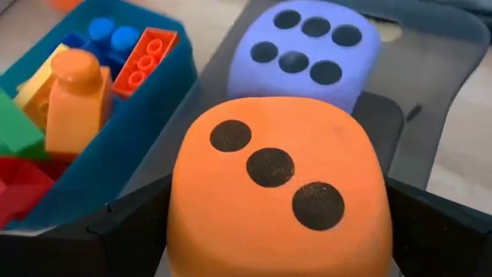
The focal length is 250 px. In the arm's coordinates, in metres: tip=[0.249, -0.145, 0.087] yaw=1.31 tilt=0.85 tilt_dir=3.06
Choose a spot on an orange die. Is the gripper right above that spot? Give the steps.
Orange die: at (277, 201)
Going straight down, the gripper lands at: (270, 182)
Offset right in the image ≈ 0.004 m
Offset up in the image ≈ -0.015 m
Image right, in the arm's axes = (cos(yaw), sin(yaw)) = (cos(1.31), sin(1.31)) = (0.258, 0.966)
Image up, in the arm's axes = (-sin(yaw), cos(yaw)) = (-0.966, 0.258)
Move = offset right · image right + offset up · image up = 0.004 · (0.258, 0.966) + (-0.015) · (-0.966, 0.258) = (0.016, 0.000) m
Target = tip + move = (0.249, -0.145) + (0.016, 0.000) = (0.265, -0.145) m
Distance to move = √(0.016² + 0.000²) = 0.016 m
Lined up (within 0.02 m)? 0.016 < 0.02, so yes
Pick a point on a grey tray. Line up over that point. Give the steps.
Grey tray: at (450, 101)
Going straight down, the gripper lands at: (270, 182)
Offset right in the image ≈ 0.140 m
Offset up in the image ≈ 0.087 m
Image right, in the arm's axes = (cos(yaw), sin(yaw)) = (cos(1.31), sin(1.31)) = (0.258, 0.966)
Image up, in the arm's axes = (-sin(yaw), cos(yaw)) = (-0.966, 0.258)
Move = offset right · image right + offset up · image up = 0.140 · (0.258, 0.966) + 0.087 · (-0.966, 0.258) = (-0.048, 0.158) m
Target = tip + move = (0.249, -0.145) + (-0.048, 0.158) = (0.201, 0.013) m
Distance to move = √((-0.048)² + 0.158²) = 0.165 m
Lined up before moving (within 0.02 m)? 0.165 ≥ 0.02, so no
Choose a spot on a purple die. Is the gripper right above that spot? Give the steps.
Purple die: at (304, 54)
Going straight down, the gripper lands at: (270, 182)
Offset right in the image ≈ 0.021 m
Offset up in the image ≈ 0.075 m
Image right, in the arm's axes = (cos(yaw), sin(yaw)) = (cos(1.31), sin(1.31)) = (0.258, 0.966)
Image up, in the arm's axes = (-sin(yaw), cos(yaw)) = (-0.966, 0.258)
Move = offset right · image right + offset up · image up = 0.021 · (0.258, 0.966) + 0.075 · (-0.966, 0.258) = (-0.067, 0.040) m
Target = tip + move = (0.249, -0.145) + (-0.067, 0.040) = (0.182, -0.105) m
Distance to move = √((-0.067)² + 0.040²) = 0.078 m
Lined up (within 0.02 m)? 0.078 ≥ 0.02, so no
